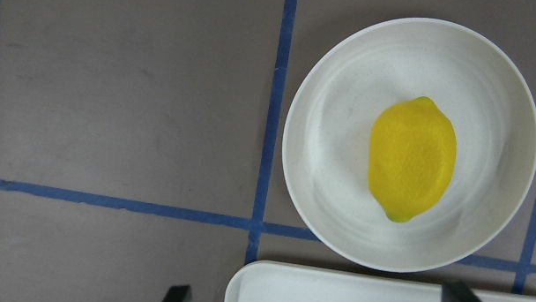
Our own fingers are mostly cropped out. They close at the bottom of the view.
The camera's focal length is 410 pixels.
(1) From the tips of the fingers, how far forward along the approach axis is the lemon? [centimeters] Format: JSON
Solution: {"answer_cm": 12.7}
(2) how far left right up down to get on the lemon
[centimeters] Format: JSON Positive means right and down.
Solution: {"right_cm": 7.6, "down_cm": -3.4}
